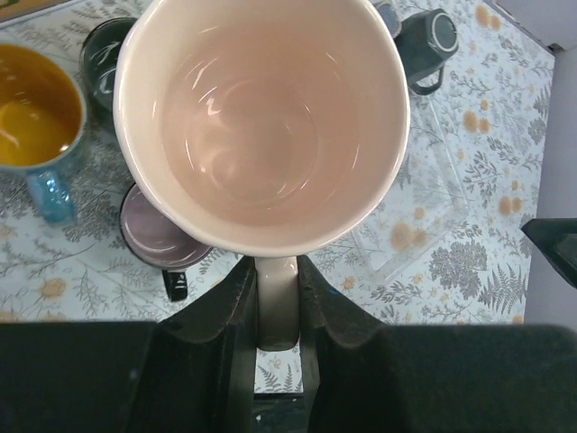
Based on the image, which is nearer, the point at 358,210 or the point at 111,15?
the point at 358,210

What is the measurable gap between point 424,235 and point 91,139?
48.9 centimetres

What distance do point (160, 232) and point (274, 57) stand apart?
0.23m

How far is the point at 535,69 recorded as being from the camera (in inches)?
28.62

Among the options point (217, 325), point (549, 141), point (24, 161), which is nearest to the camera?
point (217, 325)

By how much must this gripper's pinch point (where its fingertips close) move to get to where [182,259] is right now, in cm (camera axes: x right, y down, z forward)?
(-8.7, 1.7, 16.5)

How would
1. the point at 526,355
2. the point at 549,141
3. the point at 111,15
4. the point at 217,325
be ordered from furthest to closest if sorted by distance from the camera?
the point at 549,141, the point at 111,15, the point at 217,325, the point at 526,355

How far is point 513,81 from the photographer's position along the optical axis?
688mm

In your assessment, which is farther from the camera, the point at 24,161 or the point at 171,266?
the point at 24,161

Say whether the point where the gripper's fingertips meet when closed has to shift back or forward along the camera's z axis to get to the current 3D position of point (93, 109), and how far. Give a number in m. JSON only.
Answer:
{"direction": "forward", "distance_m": 0.162}

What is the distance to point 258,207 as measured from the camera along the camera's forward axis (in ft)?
0.45

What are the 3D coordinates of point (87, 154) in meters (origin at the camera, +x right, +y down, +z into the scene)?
(-0.189, -0.064, 0.343)

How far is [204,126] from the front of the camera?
0.448 ft

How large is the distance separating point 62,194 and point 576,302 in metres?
0.85

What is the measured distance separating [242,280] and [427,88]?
53.3cm

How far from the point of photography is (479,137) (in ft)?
2.09

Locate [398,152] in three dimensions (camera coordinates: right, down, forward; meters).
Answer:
(0.036, -0.021, 0.108)

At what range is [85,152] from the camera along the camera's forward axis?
31.1 cm

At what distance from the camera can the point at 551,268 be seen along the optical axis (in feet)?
2.33

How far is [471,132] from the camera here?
2.062 ft

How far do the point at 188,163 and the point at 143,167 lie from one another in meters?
0.03

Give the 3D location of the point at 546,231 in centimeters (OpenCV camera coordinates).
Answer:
(20.3, 0.9, 26.7)

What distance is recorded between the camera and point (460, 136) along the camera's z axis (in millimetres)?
614

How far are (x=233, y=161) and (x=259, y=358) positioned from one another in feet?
1.17

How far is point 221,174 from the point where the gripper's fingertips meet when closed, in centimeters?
4.3

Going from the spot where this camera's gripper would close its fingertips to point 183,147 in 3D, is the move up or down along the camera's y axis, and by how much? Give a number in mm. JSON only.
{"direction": "up", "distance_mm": 45}

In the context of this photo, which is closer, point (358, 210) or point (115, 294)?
point (358, 210)
